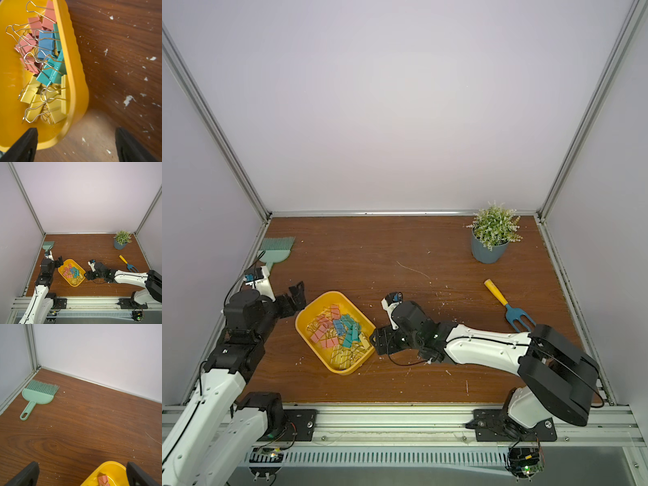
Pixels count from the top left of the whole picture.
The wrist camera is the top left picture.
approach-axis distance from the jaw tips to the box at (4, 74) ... 0.133 m
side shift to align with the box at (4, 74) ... 0.135 m to the left
